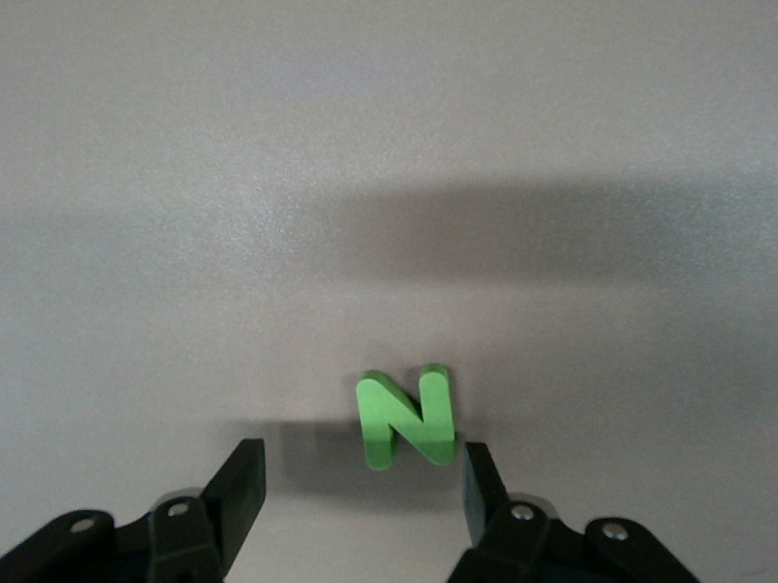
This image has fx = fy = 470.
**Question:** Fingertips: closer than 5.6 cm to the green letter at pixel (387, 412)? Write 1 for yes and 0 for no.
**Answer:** 1

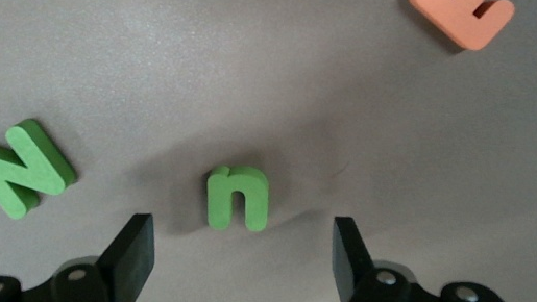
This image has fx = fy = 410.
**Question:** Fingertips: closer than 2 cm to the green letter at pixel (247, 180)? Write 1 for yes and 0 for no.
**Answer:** 0

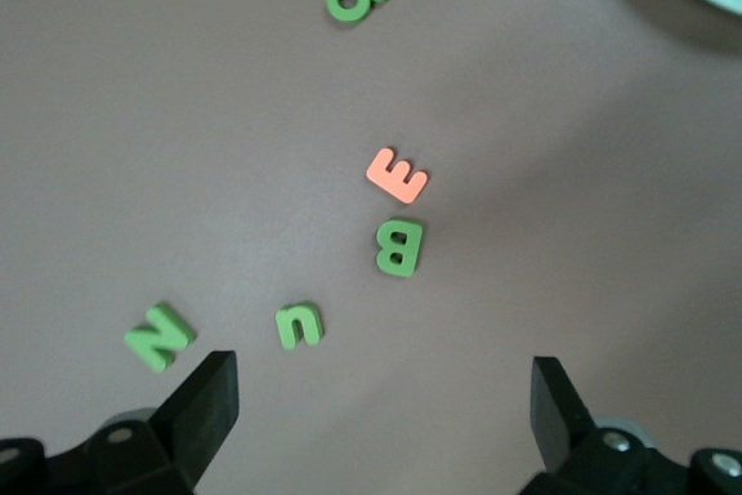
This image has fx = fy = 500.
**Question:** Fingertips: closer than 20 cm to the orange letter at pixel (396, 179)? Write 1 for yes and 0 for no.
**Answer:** 1

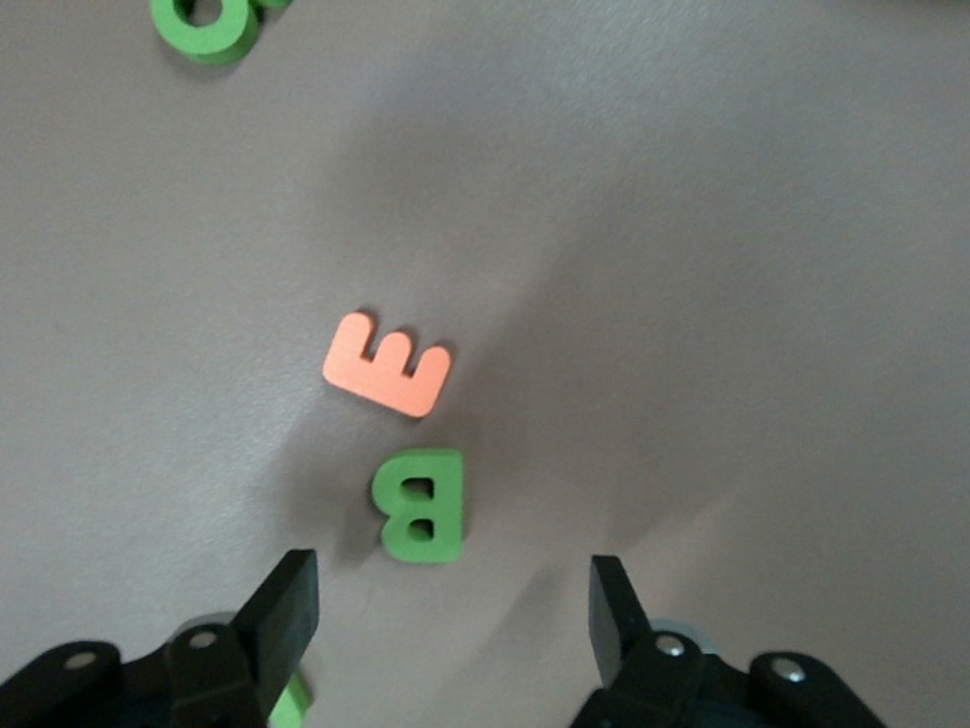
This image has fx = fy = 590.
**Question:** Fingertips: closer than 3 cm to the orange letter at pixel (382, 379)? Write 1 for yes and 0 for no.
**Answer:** 0

